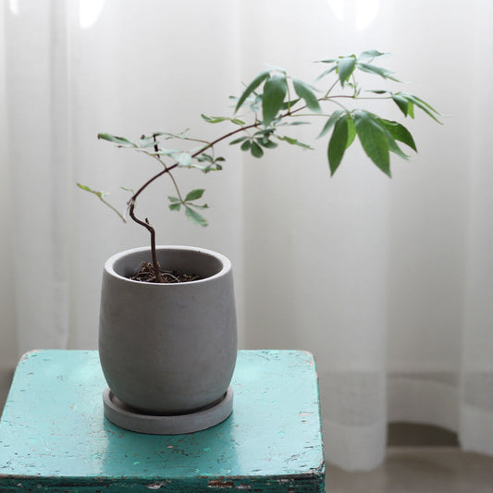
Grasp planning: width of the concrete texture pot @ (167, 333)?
0.13 meters wide.
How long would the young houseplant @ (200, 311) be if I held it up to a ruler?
Estimated 0.44 meters.
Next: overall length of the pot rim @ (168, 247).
Around 0.13 meters long.
